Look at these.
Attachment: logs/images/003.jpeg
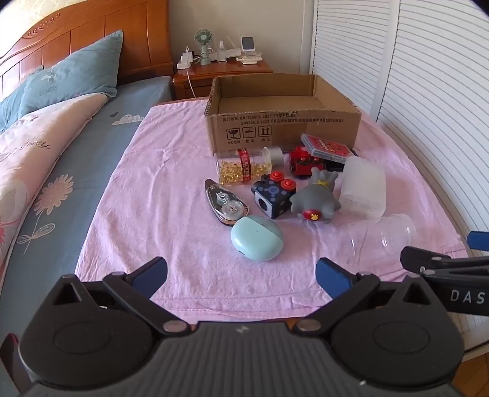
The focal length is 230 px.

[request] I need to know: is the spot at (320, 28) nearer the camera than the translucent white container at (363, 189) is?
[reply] no
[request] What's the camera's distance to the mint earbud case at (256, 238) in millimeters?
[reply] The image puts the mint earbud case at (256, 238) at a depth of 238 mm.
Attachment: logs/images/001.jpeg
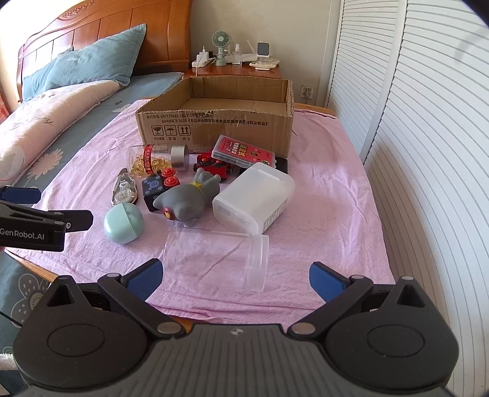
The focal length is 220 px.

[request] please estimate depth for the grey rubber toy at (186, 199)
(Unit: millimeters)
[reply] Along the camera's viewing axis, the grey rubber toy at (186, 199) is 242 mm out.
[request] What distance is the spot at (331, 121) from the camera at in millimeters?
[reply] The camera is separated from the spot at (331, 121) by 471 mm.
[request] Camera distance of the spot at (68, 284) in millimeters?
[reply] The estimated depth of the spot at (68, 284) from the camera is 69 mm.
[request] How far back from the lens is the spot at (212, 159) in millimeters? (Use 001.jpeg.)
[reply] Looking through the camera, the spot at (212, 159) is about 314 mm away.
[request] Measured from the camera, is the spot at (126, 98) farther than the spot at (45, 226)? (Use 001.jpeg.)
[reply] yes
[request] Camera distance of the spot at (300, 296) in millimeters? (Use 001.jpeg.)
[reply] From where the picture was taken, the spot at (300, 296) is about 206 mm away.
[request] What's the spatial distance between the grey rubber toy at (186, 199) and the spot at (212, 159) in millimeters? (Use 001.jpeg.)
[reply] The distance from the grey rubber toy at (186, 199) to the spot at (212, 159) is 95 mm.
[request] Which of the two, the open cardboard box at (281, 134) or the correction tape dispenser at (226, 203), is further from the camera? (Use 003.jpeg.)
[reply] Given the open cardboard box at (281, 134) and the correction tape dispenser at (226, 203), the farther one from the lens is the open cardboard box.
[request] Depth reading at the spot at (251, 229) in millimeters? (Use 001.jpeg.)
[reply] The camera sees the spot at (251, 229) at a depth of 239 mm.
